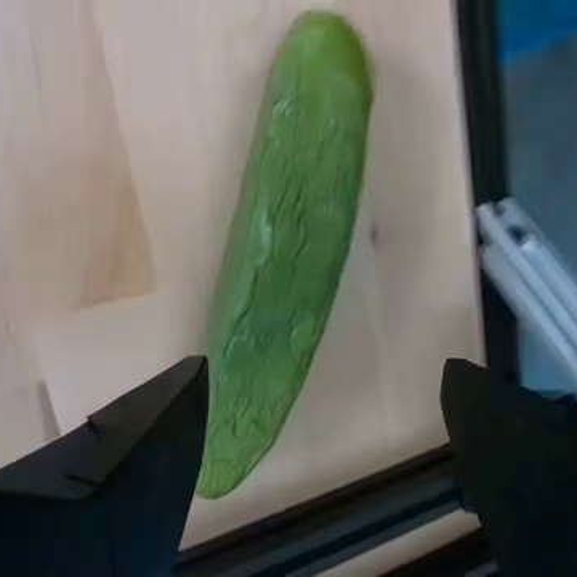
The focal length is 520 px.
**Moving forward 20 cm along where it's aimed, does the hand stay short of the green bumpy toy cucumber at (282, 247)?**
no

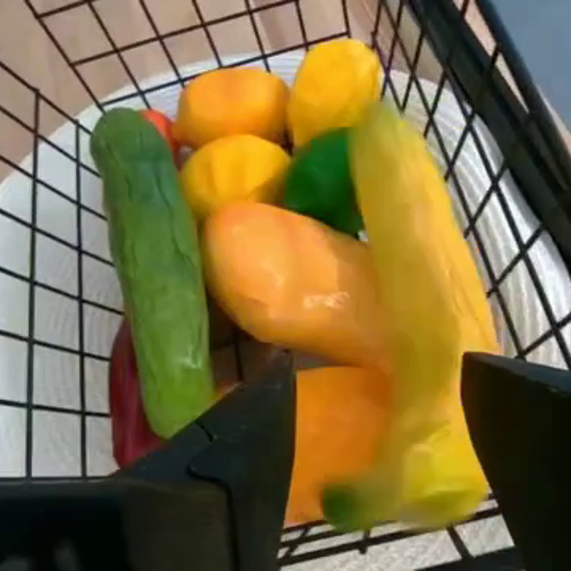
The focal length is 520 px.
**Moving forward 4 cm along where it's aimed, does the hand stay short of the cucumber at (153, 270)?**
yes

